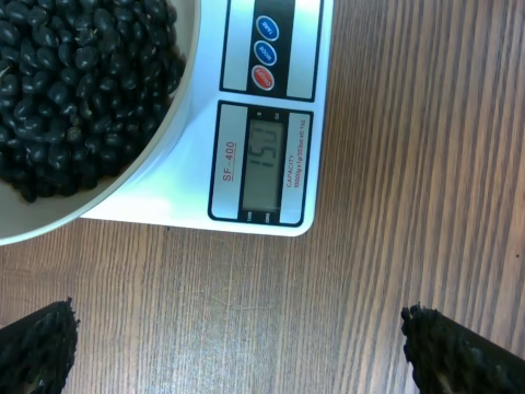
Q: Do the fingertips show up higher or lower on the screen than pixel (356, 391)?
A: Higher
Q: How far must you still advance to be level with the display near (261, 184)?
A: Around 5 in
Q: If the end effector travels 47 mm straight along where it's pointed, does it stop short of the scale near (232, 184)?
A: Yes
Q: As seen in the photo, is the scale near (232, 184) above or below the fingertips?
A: Above
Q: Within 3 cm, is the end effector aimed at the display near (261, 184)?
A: Yes
